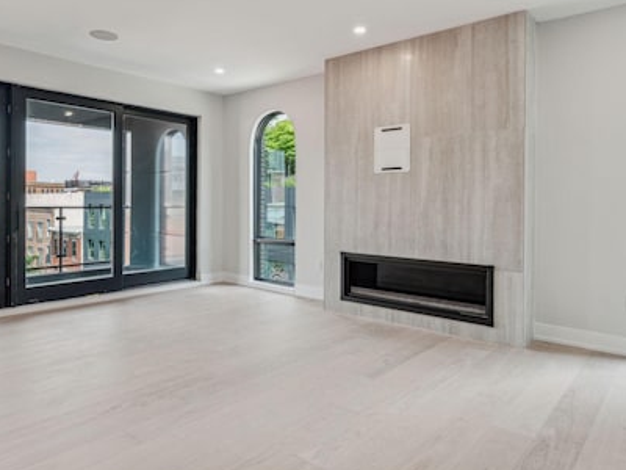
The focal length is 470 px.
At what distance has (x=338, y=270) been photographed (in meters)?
5.12

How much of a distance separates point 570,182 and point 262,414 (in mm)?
3077

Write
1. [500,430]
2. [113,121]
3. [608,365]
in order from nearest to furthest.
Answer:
[500,430]
[608,365]
[113,121]

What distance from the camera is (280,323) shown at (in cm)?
462

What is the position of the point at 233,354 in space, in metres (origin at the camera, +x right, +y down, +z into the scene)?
(-0.61, 0.91, 3.69)

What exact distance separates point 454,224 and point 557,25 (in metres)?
1.91

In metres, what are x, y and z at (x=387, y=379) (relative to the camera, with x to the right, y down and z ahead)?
(0.50, 0.95, 3.21)

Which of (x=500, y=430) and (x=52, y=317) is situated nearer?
(x=500, y=430)

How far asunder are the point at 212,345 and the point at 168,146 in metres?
3.48

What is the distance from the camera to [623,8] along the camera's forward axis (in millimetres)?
3590

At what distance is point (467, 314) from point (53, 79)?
4886mm

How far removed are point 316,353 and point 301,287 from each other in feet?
7.32

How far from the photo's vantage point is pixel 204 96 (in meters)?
6.56

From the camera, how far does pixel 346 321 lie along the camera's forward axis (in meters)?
4.71

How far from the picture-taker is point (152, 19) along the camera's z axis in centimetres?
390

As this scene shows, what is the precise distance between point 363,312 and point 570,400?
2.26 metres

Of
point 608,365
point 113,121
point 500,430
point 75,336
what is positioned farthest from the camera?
point 113,121

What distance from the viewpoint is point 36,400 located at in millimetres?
2836

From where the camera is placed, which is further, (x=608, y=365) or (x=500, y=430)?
(x=608, y=365)

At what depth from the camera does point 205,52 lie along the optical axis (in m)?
4.80

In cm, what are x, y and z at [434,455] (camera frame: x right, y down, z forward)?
(57, 103, 230)

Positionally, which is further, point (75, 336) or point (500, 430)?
point (75, 336)

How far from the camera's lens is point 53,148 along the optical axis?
5.20 metres
